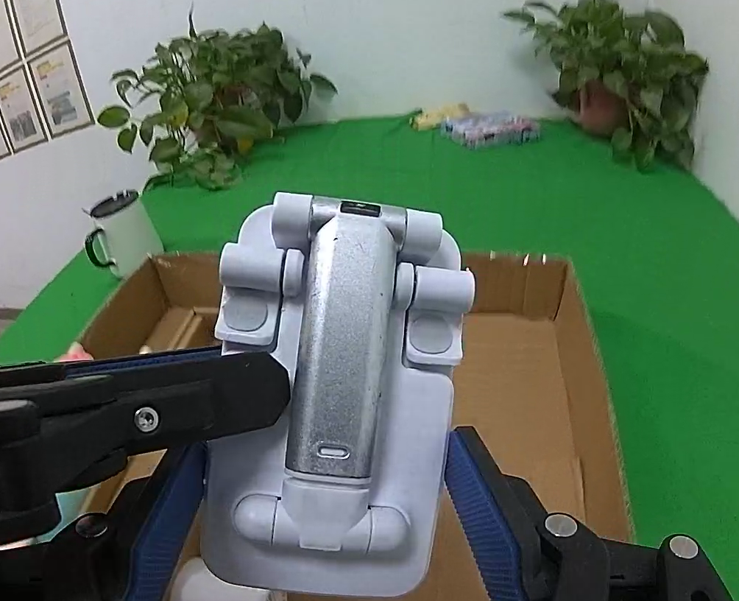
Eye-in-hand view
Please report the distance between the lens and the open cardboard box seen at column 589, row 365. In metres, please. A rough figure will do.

I'd estimate 0.32 m.

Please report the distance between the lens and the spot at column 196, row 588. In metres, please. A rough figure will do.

I'd estimate 0.22 m.

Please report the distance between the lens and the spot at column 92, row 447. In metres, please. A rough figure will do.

I'd estimate 0.06 m.

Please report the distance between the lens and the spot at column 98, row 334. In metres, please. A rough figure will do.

I'd estimate 0.38 m.

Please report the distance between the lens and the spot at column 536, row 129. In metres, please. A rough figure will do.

I'd estimate 0.88 m.

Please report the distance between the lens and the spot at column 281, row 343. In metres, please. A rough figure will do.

I'd estimate 0.11 m.

